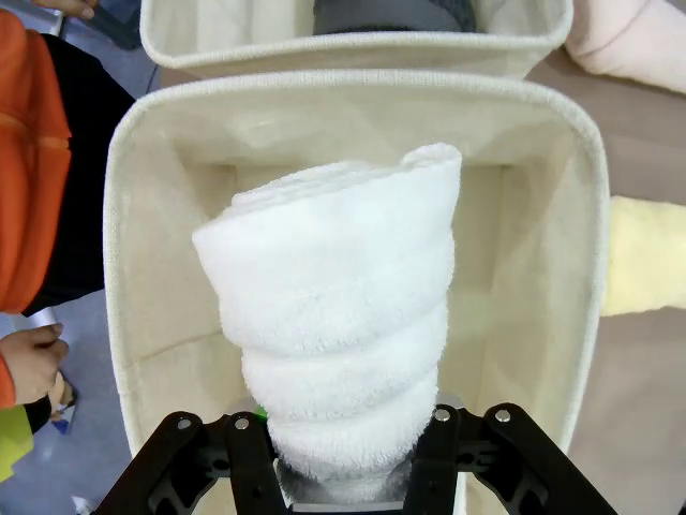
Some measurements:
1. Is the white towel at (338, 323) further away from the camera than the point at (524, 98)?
Nope
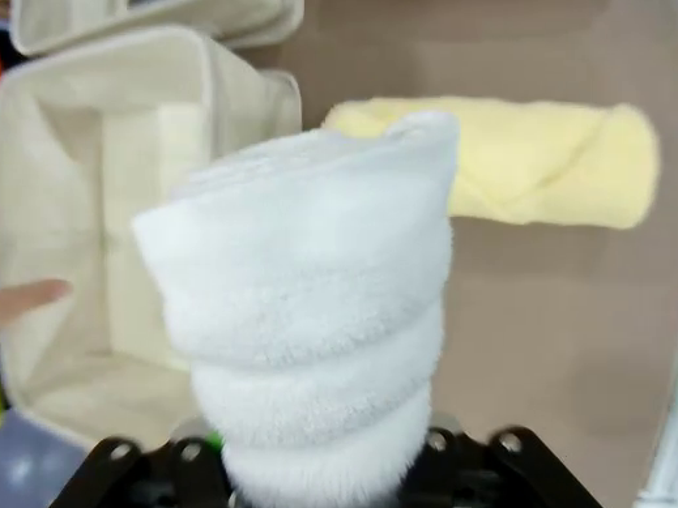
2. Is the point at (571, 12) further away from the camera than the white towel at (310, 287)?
Yep
